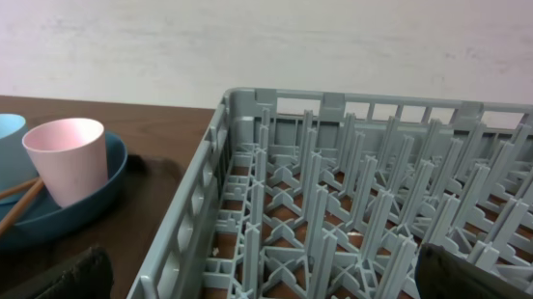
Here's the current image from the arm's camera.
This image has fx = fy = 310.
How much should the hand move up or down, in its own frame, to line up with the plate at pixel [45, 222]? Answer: Down: 98 millimeters.
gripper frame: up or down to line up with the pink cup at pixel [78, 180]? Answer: Down.
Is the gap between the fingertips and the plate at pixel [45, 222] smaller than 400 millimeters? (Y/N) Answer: Y.
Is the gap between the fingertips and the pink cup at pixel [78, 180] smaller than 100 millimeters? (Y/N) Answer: N.
